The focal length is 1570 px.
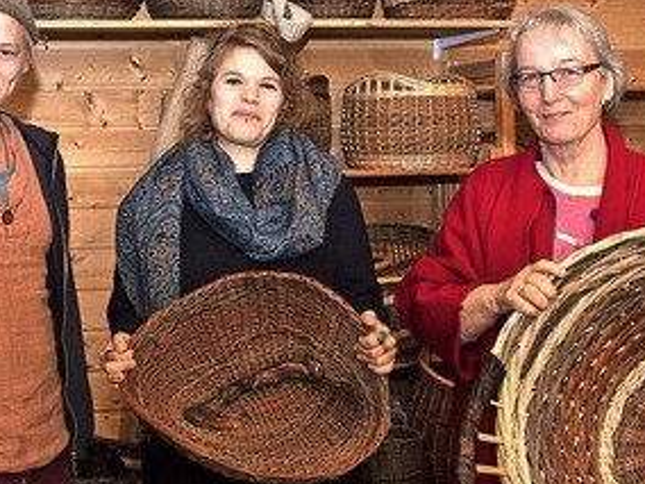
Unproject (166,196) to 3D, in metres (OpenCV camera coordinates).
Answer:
(-0.26, -0.07, 2.59)

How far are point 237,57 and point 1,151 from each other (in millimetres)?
409

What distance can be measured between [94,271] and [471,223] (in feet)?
5.38

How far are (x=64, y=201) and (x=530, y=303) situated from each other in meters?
0.85

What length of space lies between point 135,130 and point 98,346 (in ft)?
1.73

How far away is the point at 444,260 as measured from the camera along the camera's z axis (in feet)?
7.73

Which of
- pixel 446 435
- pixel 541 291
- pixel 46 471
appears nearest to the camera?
pixel 541 291

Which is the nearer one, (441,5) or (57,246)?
(57,246)

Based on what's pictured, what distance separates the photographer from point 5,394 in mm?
2379

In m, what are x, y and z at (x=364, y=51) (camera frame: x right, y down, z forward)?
(0.10, -0.47, 3.93)

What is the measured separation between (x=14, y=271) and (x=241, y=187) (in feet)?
1.36

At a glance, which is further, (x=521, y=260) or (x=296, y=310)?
(x=296, y=310)

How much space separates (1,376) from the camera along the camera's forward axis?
2376mm

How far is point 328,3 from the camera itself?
349cm

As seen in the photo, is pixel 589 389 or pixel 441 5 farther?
pixel 441 5

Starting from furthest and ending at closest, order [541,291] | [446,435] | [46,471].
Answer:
[446,435] > [46,471] > [541,291]

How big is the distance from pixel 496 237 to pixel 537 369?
10.2 inches

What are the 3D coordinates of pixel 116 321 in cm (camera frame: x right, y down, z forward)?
(-35, 14, 267)

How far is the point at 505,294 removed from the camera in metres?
2.10

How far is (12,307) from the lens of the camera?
2392 mm

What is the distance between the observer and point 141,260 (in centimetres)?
261

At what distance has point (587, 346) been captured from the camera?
2.21 m

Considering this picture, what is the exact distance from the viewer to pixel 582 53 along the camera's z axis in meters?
2.21
